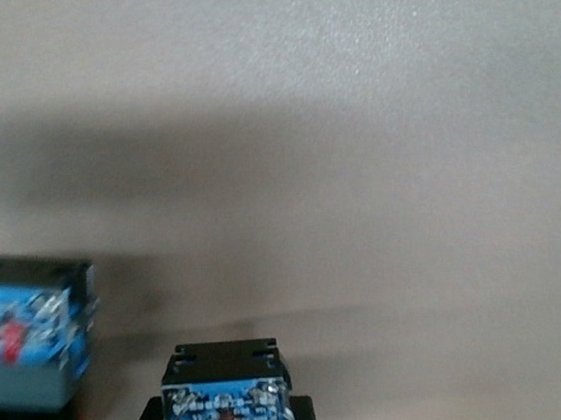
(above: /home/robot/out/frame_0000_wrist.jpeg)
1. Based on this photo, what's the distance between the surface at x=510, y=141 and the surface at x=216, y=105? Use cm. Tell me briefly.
My estimate is 9.7 centimetres.
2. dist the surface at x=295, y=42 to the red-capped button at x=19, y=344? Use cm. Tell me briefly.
It's about 12.4 centimetres.
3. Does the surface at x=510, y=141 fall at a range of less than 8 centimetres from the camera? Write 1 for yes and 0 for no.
0
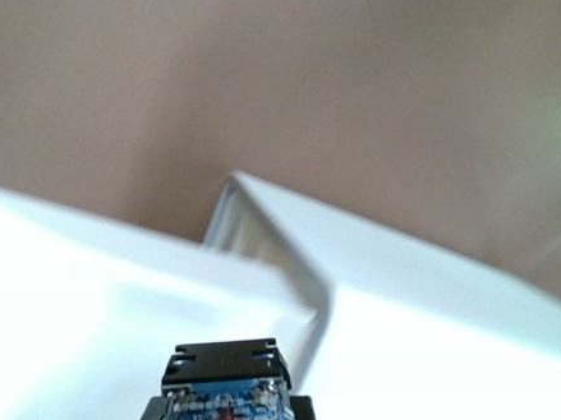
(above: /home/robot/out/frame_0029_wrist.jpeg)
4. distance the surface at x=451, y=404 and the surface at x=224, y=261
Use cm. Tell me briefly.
Around 13.7 centimetres.
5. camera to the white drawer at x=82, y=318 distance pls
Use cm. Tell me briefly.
21.4 centimetres, roughly.
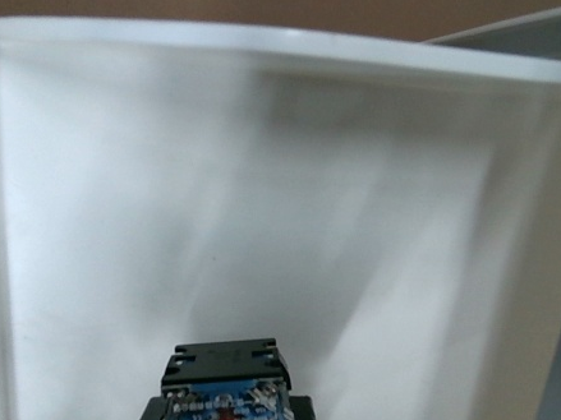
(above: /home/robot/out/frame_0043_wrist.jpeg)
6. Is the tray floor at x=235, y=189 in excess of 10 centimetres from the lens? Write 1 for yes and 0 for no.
1
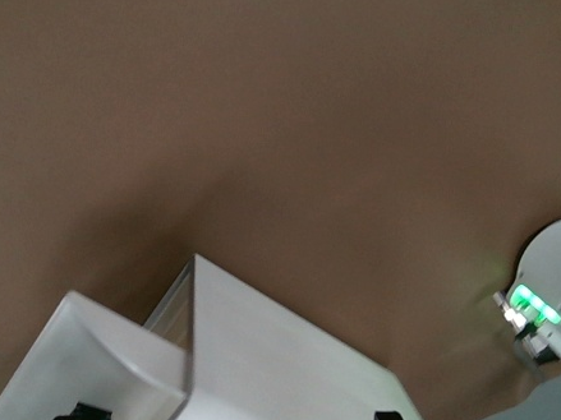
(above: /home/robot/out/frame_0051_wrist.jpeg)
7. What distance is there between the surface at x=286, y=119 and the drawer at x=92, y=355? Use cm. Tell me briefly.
I'd say 34.5 centimetres.
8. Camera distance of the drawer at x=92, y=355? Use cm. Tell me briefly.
37.2 centimetres or so.
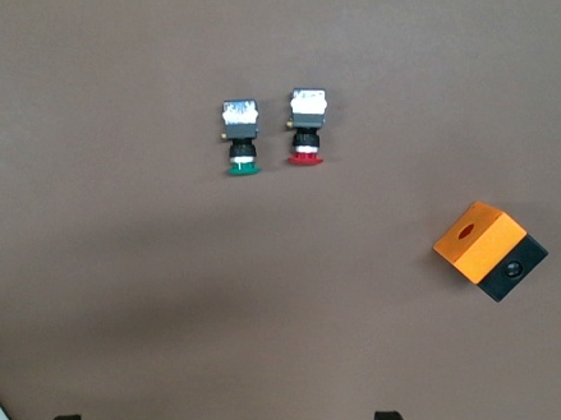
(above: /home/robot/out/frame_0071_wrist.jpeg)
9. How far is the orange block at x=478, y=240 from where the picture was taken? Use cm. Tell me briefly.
Its depth is about 50.2 centimetres.
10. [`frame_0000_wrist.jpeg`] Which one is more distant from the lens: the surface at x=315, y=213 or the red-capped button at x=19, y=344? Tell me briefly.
The surface at x=315, y=213.
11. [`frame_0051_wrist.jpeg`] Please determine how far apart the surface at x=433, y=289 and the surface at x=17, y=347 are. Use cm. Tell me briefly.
It's about 57.9 centimetres.
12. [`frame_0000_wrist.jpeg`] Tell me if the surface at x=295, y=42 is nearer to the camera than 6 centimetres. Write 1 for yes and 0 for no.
0
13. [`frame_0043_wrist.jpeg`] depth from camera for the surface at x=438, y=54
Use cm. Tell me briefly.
The surface at x=438, y=54 sits about 11.7 centimetres away.
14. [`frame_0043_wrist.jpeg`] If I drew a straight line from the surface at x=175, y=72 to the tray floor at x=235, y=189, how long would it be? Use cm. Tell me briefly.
My estimate is 4.9 centimetres.
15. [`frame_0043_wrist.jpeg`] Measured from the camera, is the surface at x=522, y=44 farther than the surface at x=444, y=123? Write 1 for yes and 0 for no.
0
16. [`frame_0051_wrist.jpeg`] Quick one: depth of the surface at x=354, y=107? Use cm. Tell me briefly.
That's 59.7 centimetres.
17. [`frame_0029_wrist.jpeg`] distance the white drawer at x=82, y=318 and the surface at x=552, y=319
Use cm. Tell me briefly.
Around 37.2 centimetres, point to point.
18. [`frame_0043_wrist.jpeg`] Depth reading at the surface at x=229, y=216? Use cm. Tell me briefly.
19.7 centimetres.
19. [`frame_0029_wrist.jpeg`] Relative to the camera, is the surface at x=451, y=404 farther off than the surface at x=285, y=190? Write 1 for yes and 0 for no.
0
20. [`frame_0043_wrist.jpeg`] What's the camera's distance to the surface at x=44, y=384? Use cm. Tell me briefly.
I'd estimate 20.3 centimetres.
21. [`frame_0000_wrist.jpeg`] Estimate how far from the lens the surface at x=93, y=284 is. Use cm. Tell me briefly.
The surface at x=93, y=284 sits about 16.7 centimetres away.
